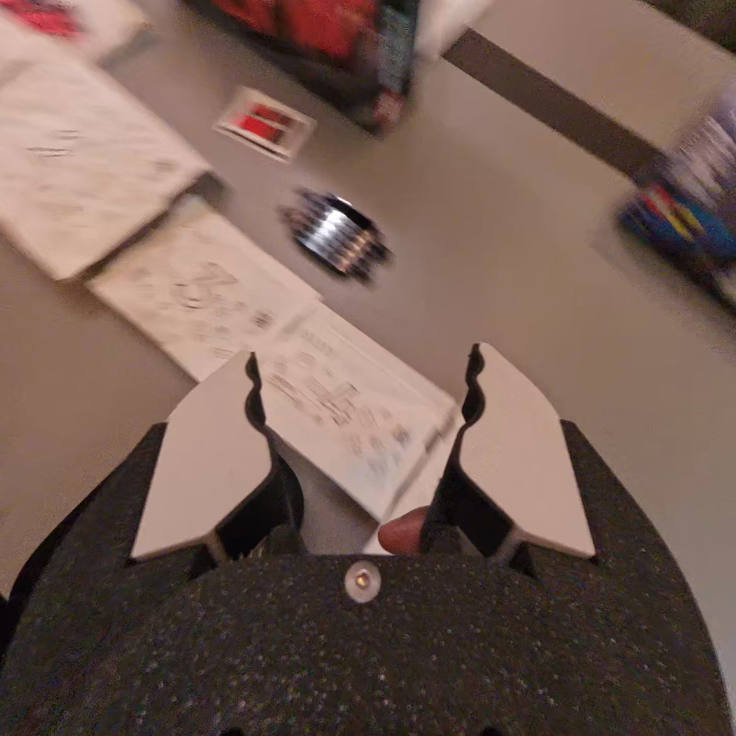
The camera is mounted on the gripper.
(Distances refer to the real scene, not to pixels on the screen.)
Distance between point 197,216 and point 104,440 please Answer: around 18.9 cm
So how far is point 609,190 from point 87,296? Answer: around 45.5 cm
Let me know whether point 499,288 is farther from the camera than 11 cm. Answer: yes
Please report the distance between the lens and point 87,296. Answer: around 24.7 cm
What's the difference between how far point 104,440 is and how far point 493,475 is from the camera? Answer: around 15.7 cm
